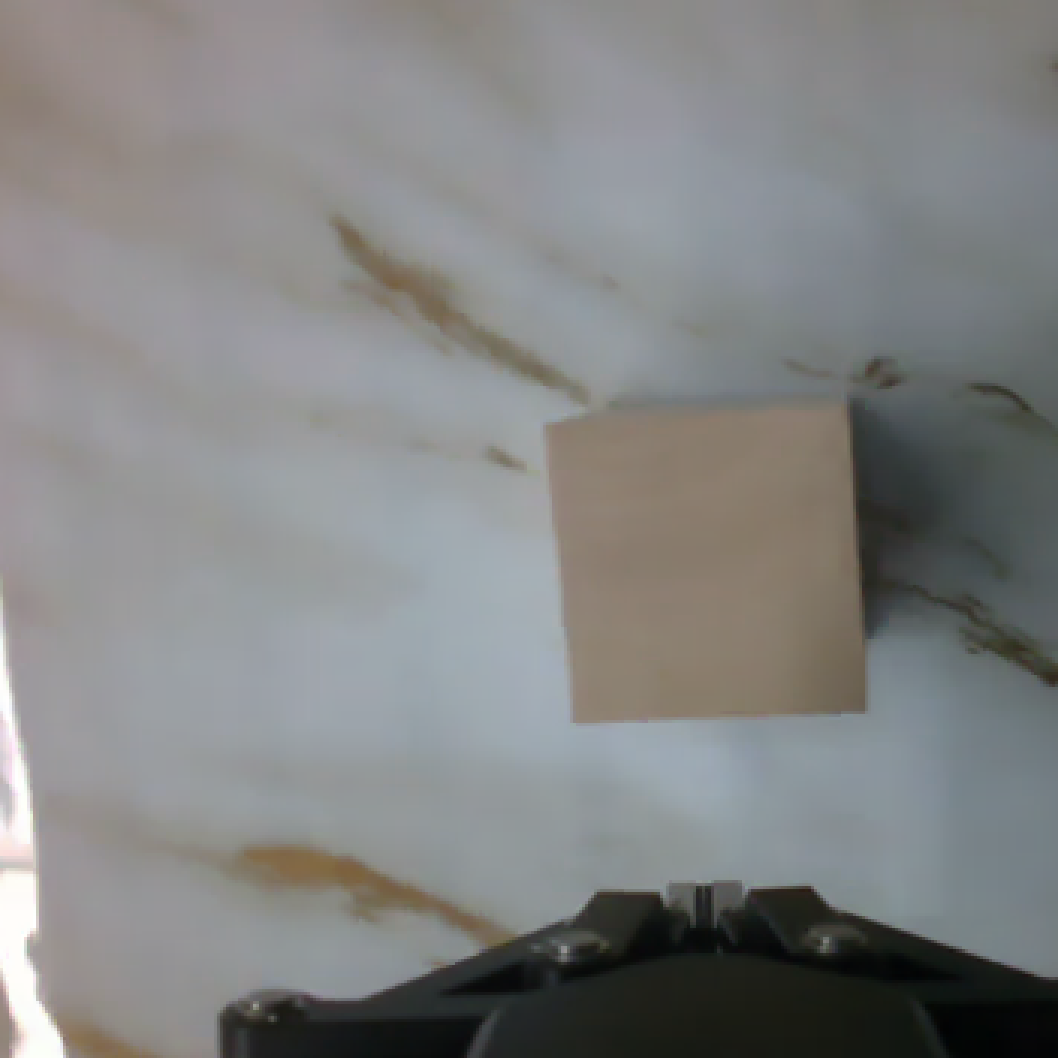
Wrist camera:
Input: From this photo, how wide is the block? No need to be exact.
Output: 6 centimeters
